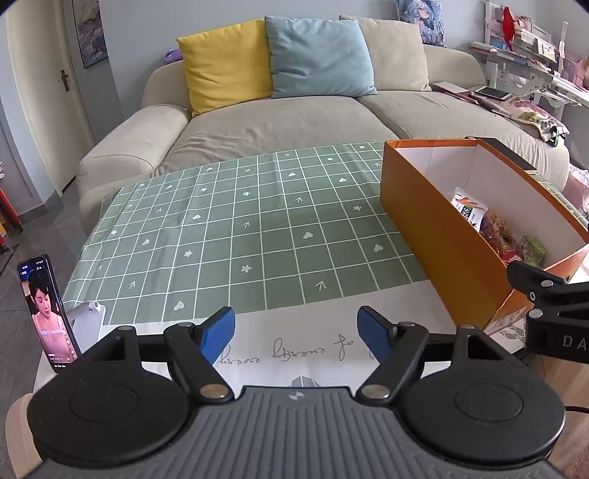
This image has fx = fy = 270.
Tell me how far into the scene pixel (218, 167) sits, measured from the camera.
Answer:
Approx. 24.4 in.
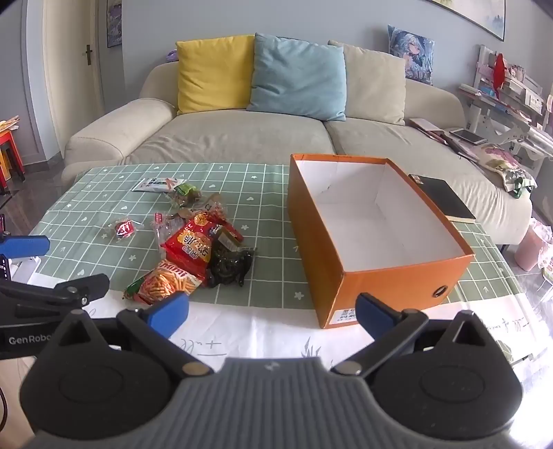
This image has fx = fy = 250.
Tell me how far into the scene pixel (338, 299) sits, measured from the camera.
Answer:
Approx. 10.8 in.
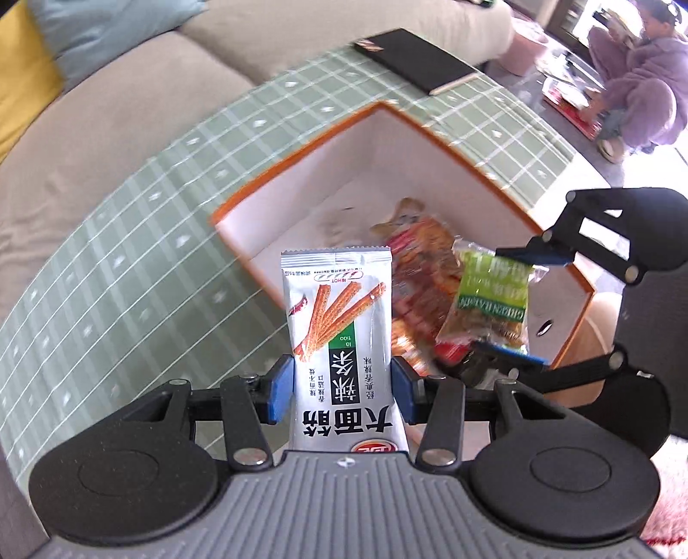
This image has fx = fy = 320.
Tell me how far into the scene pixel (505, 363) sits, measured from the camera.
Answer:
Approx. 6.1 in.
